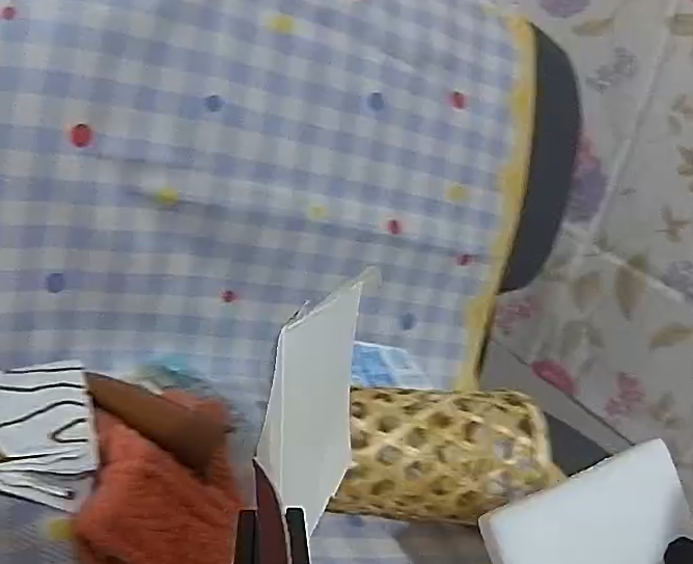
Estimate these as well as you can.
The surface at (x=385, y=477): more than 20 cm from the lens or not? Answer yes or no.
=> Yes
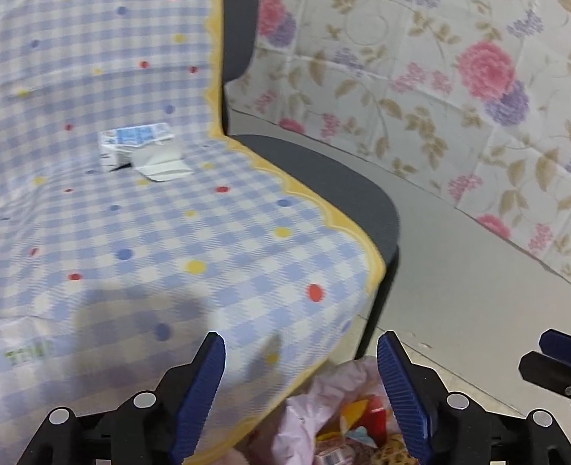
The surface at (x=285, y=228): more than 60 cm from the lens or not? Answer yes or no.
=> No
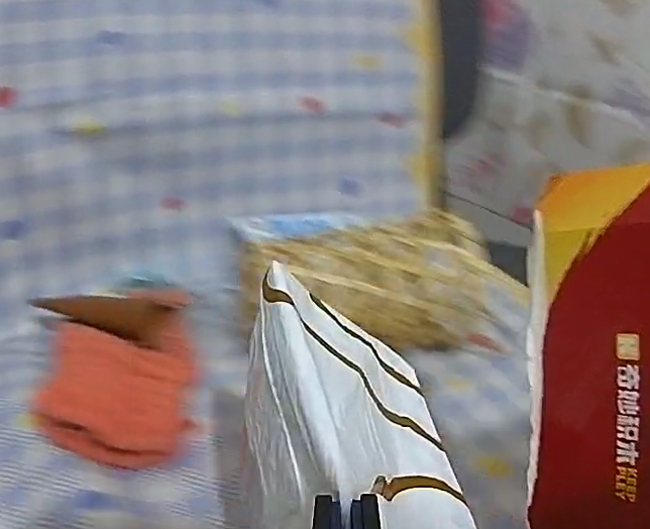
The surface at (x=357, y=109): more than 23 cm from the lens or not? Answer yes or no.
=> Yes
